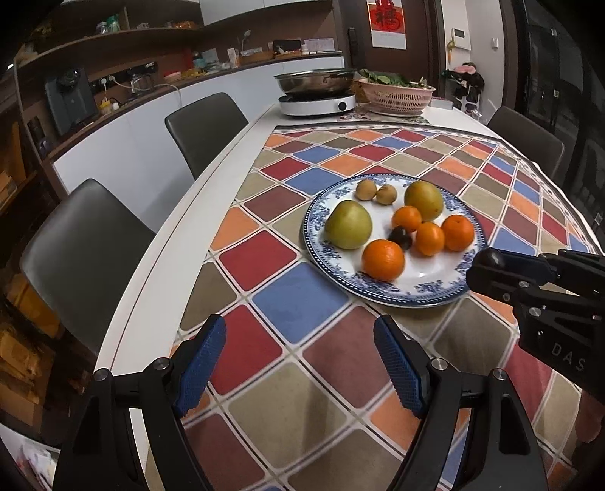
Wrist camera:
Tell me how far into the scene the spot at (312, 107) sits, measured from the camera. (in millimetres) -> 562 mm from the camera.
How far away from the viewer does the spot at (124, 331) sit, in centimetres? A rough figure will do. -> It's roughly 21 cm from the lens.
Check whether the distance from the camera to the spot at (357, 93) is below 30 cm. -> no
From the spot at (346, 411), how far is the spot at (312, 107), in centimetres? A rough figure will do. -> About 68 cm, straight-line.
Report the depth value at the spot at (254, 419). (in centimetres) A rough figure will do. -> I'd say 14 cm.
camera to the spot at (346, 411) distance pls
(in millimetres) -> Approximately 139 mm.
